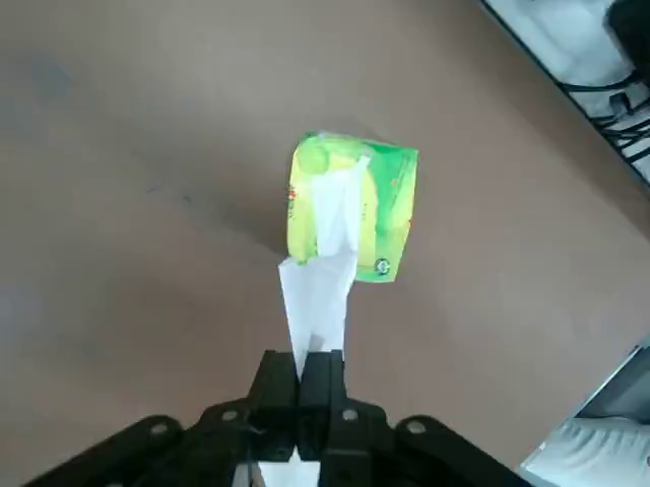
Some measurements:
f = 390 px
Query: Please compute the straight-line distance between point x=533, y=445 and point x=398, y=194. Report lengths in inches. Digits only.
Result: 16.4
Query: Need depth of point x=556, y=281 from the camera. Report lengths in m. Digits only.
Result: 0.465
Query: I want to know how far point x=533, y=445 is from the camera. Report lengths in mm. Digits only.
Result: 526
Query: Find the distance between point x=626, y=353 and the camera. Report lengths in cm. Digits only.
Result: 50.9
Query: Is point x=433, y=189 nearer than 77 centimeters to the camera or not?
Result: yes
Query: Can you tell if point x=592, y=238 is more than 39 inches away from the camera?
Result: no
